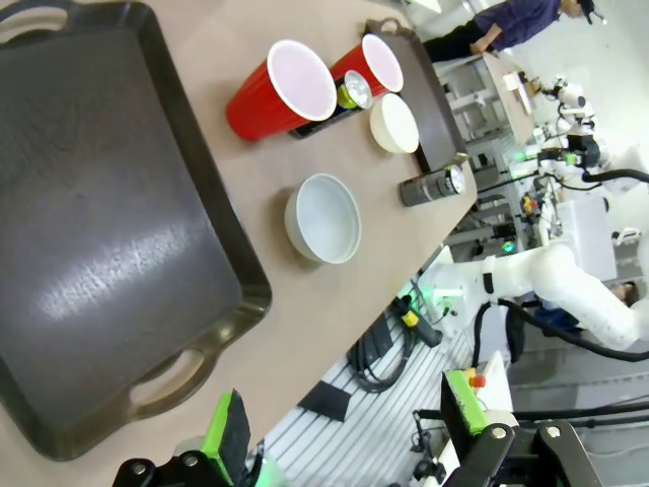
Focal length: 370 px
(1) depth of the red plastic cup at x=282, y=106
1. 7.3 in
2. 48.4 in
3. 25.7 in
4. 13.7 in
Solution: 4
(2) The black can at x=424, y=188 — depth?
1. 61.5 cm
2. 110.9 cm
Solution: 1
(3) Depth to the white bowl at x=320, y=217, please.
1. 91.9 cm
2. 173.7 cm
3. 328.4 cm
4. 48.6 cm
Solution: 4
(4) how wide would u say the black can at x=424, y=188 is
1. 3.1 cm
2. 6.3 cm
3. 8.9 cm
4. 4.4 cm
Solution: 4
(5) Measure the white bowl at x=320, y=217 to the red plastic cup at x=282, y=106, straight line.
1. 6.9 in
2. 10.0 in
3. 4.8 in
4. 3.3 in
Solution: 1
